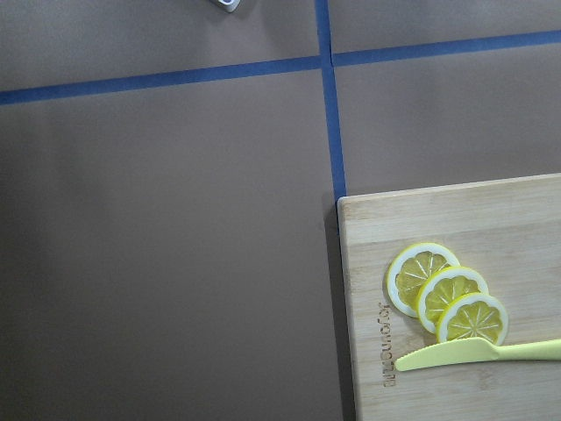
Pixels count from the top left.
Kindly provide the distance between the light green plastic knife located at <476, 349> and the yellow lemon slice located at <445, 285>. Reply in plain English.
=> It comes to 5.8 centimeters.
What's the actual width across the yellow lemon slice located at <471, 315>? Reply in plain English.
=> It measures about 3.7 centimeters.
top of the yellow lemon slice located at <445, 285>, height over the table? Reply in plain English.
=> It reaches 2.4 centimeters.
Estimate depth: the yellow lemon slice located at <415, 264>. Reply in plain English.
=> Around 32.0 centimeters.
